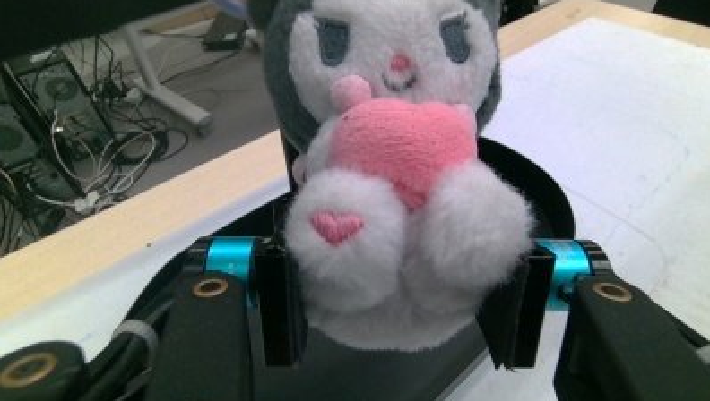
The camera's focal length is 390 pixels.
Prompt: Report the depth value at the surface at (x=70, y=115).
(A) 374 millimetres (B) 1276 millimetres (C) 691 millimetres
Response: (B)

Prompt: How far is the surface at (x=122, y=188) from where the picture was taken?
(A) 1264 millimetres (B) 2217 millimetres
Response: (A)

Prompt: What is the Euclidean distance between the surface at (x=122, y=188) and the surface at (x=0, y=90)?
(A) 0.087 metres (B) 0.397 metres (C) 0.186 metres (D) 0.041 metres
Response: (B)

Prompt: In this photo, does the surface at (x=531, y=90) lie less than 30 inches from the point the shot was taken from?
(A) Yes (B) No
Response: (A)

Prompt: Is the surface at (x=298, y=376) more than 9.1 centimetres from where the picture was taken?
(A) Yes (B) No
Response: (A)

